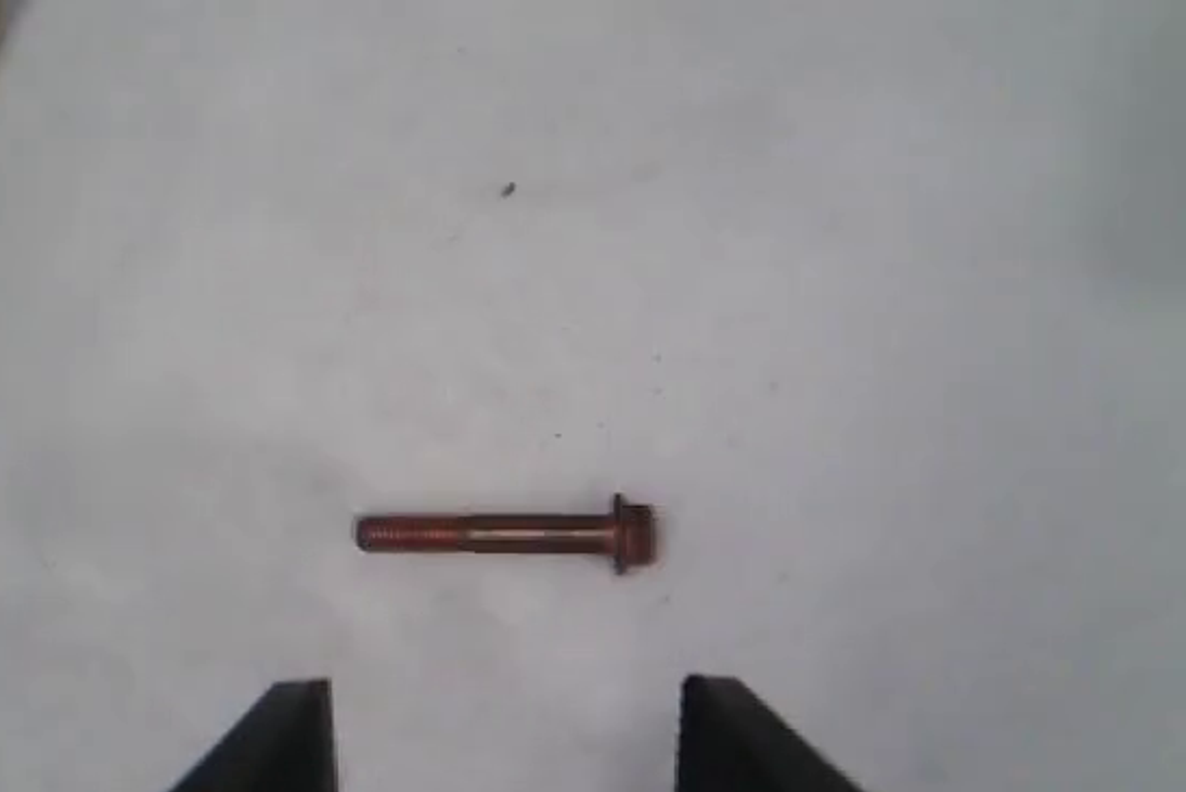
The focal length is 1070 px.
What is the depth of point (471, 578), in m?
0.261
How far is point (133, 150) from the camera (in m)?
0.313
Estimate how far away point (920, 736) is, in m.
0.233
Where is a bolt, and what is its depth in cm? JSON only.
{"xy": [504, 530], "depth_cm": 25.5}
